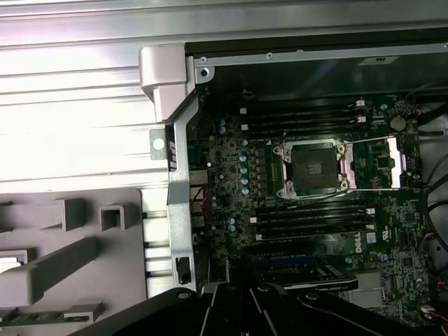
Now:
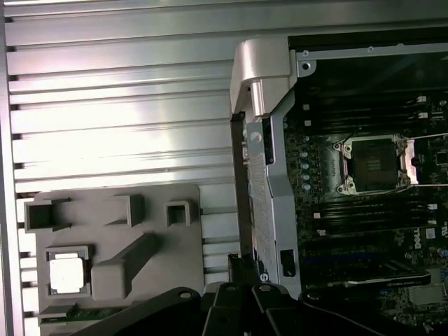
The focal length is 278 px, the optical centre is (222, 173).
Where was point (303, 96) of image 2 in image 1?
[239, 100]
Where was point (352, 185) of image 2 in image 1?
[292, 189]
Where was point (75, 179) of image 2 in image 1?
[18, 183]
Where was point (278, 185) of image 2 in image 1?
[177, 192]
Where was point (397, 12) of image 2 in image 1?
[341, 16]
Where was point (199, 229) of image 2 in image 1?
[140, 233]
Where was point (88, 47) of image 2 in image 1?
[31, 50]
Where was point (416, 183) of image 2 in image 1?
[355, 188]
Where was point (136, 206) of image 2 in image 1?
[73, 210]
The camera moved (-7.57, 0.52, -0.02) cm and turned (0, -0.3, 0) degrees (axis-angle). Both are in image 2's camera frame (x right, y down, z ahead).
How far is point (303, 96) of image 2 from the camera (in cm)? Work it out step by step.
In image 1: (239, 100)
Lens distortion: small
Without the rotation = (239, 100) rotated by (0, 0.3, 0) degrees = (240, 100)
Parallax in x = 240 - 303 = -63 px
Pixels from centre = 240 - 222 = 18 px
Depth = (focal length * move right - pixels from centre * move ahead) / parallax = (278 * (-7.57) - 18 * (-0.02)) / (-63) = (-2104.46 - (-0.36)) / (-63) = -2104.1 / (-63) = 33.4 cm
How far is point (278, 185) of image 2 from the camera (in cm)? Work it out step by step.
In image 1: (177, 192)
Lens distortion: small
Without the rotation = (177, 192) rotated by (0, 0.3, 0) degrees = (178, 192)
Parallax in x = 178 - 278 = -100 px
Pixels from centre = 178 - 222 = -44 px
Depth = (focal length * move right - pixels from centre * move ahead) / parallax = (278 * (-7.57) - (-44) * (-0.02)) / (-100) = (-2104.46 - 0.88) / (-100) = -2105.34 / (-100) = 21.1 cm
